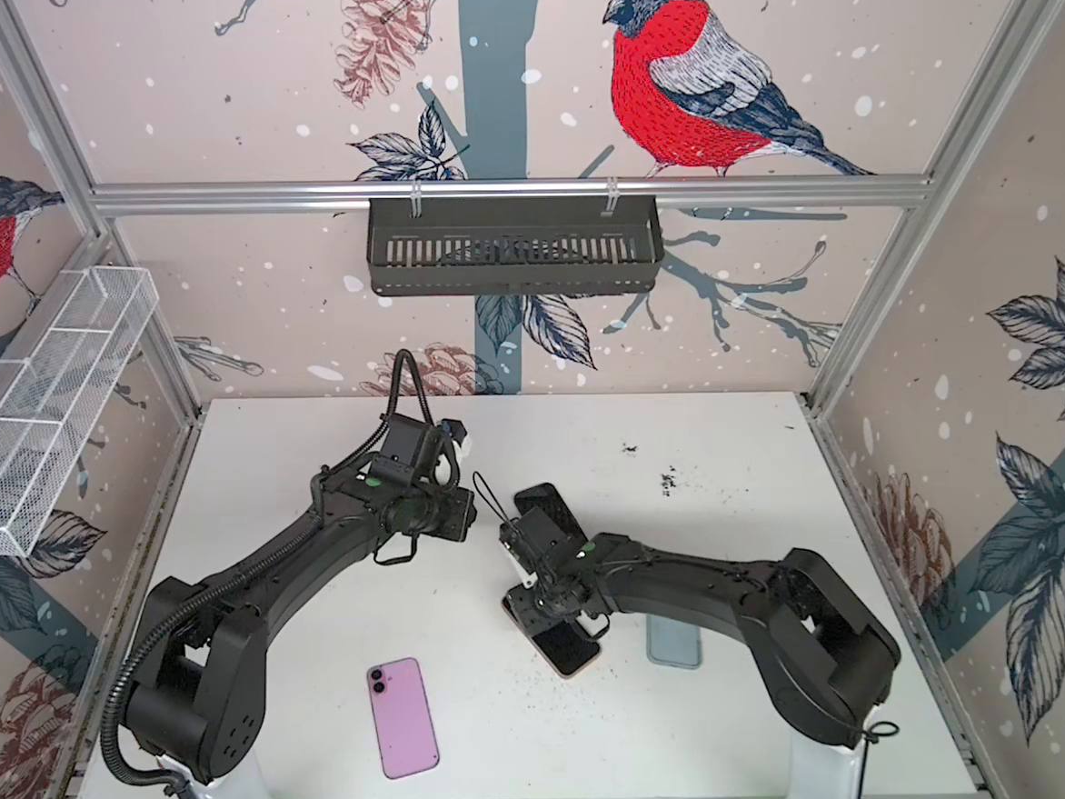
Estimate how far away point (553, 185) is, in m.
0.93
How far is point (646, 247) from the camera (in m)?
0.94
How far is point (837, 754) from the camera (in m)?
0.53
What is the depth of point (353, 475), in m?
0.68
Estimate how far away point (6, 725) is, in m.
0.80
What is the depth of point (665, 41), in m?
0.83
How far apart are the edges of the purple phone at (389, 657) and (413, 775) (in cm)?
15.2
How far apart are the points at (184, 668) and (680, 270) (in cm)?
92.7
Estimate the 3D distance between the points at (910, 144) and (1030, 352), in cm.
33.7
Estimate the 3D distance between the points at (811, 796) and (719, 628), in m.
0.20
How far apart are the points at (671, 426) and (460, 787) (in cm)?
71.6
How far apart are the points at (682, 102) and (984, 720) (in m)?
0.92
